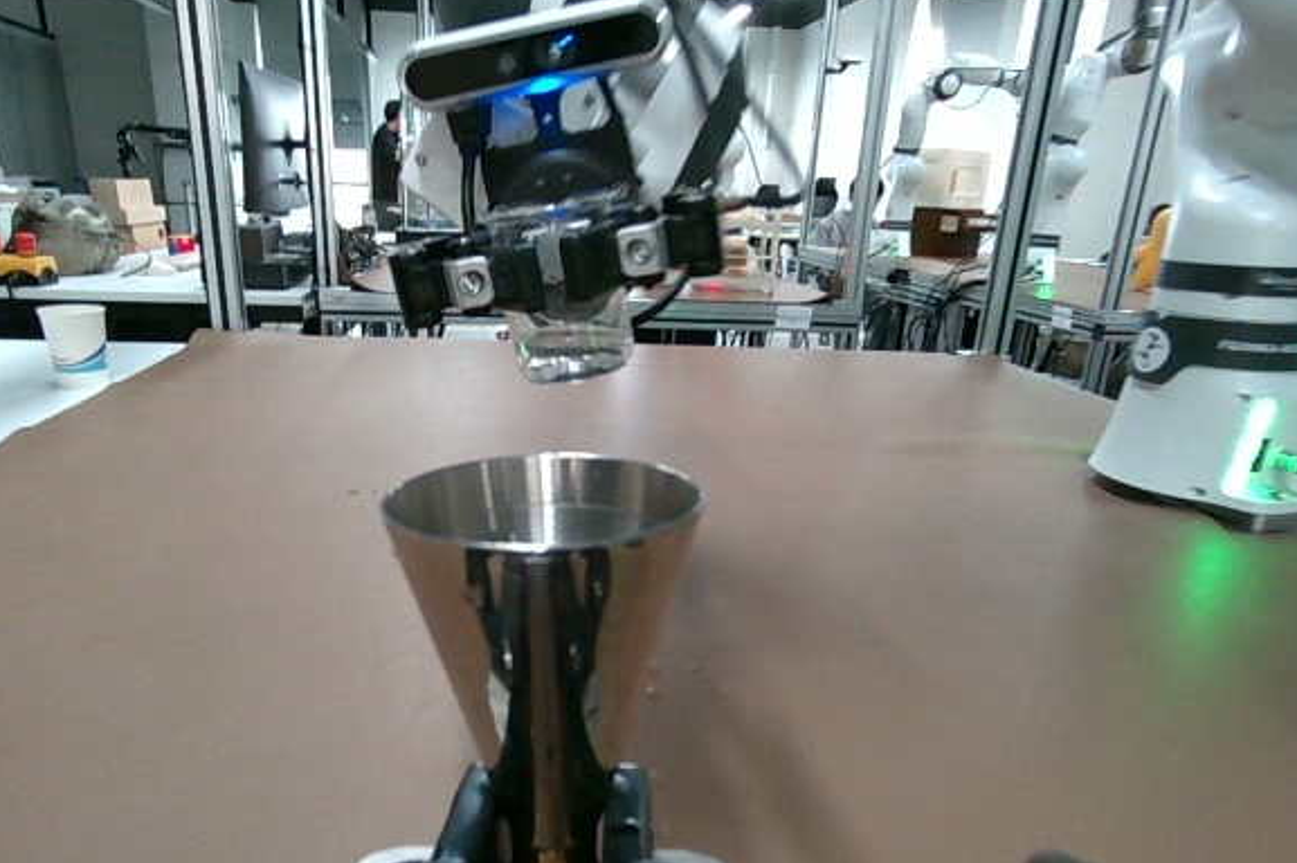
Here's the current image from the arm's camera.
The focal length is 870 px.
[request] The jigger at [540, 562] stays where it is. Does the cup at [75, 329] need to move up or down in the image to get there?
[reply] down
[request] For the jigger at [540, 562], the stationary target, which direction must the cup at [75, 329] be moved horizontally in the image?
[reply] right
